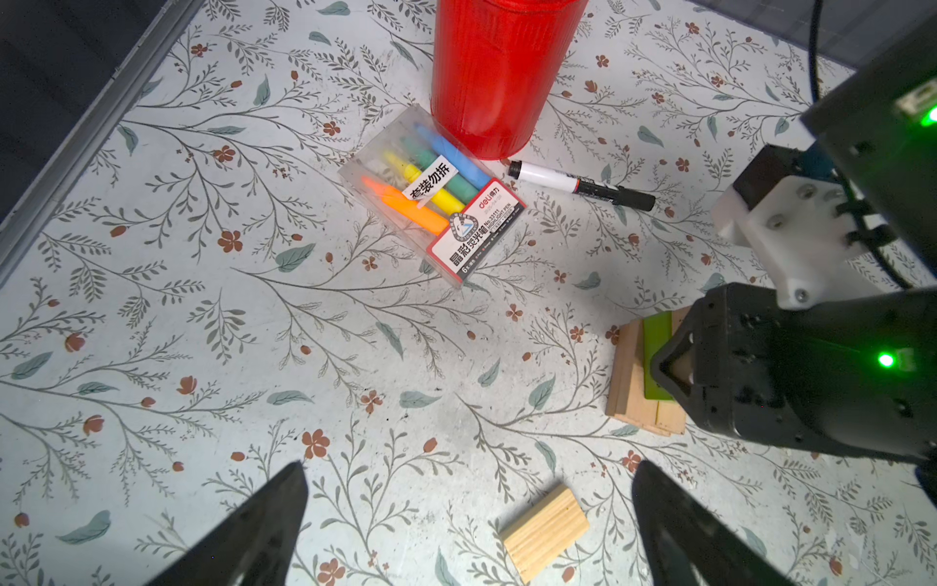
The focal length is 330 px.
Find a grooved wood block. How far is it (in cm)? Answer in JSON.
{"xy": [551, 526], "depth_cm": 23.7}
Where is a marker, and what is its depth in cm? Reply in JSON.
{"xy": [525, 172], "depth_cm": 30.6}
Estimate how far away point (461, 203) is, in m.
0.288
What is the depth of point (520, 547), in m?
0.230
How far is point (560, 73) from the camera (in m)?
0.362
